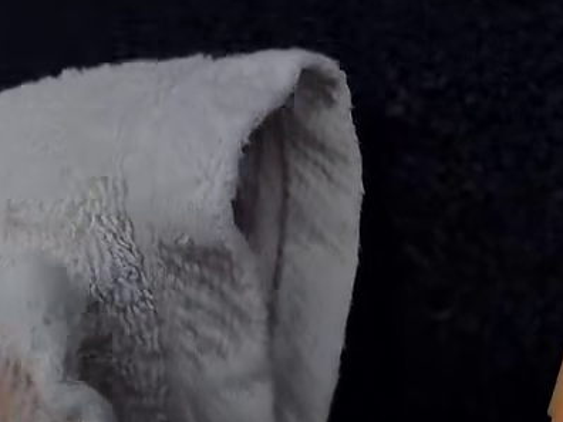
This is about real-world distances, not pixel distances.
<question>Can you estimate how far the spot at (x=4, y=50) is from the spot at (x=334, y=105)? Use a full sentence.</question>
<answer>The direct distance between the spot at (x=334, y=105) and the spot at (x=4, y=50) works out to 9.5 centimetres.</answer>
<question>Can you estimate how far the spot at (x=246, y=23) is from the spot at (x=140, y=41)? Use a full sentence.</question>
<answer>The direct distance between the spot at (x=140, y=41) and the spot at (x=246, y=23) works out to 2.5 centimetres.</answer>
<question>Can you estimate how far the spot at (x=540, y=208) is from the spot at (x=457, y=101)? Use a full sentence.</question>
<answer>The direct distance between the spot at (x=457, y=101) and the spot at (x=540, y=208) works out to 2.5 centimetres.</answer>
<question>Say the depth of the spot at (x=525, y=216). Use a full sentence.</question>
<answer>The z-distance from the camera to the spot at (x=525, y=216) is 12.7 centimetres.</answer>
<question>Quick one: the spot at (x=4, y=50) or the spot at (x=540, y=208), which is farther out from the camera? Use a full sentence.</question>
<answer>Between the spot at (x=540, y=208) and the spot at (x=4, y=50), the more distant from the lens is the spot at (x=4, y=50).</answer>
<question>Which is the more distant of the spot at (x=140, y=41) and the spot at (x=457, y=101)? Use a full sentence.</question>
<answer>Comparing the spot at (x=140, y=41) with the spot at (x=457, y=101), the object at greater depth is the spot at (x=140, y=41).</answer>
